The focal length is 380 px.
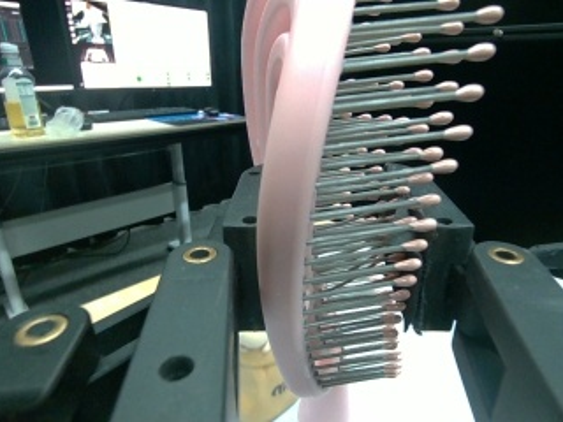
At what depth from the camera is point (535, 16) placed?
1.00 m

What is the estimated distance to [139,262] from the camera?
1.95 metres

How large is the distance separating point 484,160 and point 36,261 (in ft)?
6.58

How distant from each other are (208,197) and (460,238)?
2.56 meters

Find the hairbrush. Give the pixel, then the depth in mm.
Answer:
(294,218), 67 mm

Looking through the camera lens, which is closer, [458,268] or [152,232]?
[458,268]

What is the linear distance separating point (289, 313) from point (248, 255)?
17 mm

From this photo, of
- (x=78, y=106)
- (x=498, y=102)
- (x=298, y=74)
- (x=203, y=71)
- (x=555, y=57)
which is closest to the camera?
(x=298, y=74)

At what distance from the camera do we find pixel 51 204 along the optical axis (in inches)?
71.55

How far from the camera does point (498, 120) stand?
3.568 feet

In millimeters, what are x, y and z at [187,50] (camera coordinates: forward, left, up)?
(1788, 430, 742)

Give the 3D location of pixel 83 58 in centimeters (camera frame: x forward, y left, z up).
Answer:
(151.1, 75.7, 58.5)

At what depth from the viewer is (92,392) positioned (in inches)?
2.51

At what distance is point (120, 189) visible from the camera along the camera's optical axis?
2.04m

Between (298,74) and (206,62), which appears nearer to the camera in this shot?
(298,74)

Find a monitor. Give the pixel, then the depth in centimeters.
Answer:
[139,44], 163.7 centimeters

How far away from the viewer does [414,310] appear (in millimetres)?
91

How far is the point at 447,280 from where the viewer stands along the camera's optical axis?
85 mm

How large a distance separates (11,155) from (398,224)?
1118 mm

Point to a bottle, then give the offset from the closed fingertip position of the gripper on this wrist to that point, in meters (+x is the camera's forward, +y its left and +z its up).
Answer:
[18, 94], offset (1.001, 0.750, 0.330)
